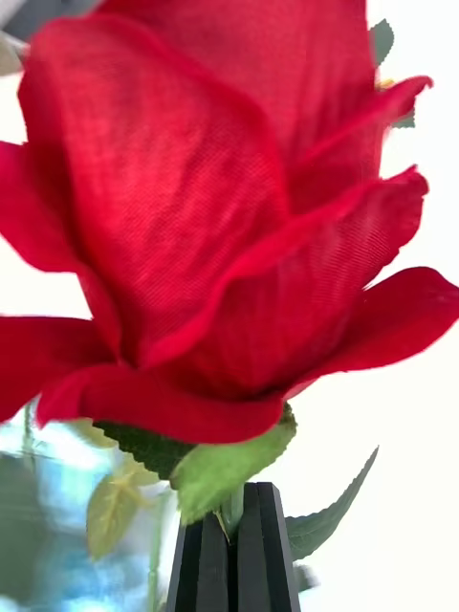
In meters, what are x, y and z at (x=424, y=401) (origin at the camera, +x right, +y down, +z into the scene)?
(0.125, 0.059, 0.234)

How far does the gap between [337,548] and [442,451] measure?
9.1cm

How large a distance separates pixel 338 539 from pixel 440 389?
11.5cm

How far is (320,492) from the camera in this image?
243 mm

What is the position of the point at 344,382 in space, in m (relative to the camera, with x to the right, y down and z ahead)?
(0.079, 0.049, 0.248)

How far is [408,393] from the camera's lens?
0.237 meters

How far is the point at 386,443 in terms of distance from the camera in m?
0.237

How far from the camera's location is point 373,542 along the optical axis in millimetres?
233

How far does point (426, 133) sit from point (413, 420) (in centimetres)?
18.8

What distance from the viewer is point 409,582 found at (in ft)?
0.738

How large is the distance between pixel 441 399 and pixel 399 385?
25 mm

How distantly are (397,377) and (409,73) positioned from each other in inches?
8.13

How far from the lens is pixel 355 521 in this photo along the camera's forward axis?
0.237m

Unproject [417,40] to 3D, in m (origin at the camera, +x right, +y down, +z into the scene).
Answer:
(0.133, -0.184, 0.256)

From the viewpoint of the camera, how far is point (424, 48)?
0.254m

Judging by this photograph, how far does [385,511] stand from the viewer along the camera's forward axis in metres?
0.233

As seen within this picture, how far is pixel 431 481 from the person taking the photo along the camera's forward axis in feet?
0.748
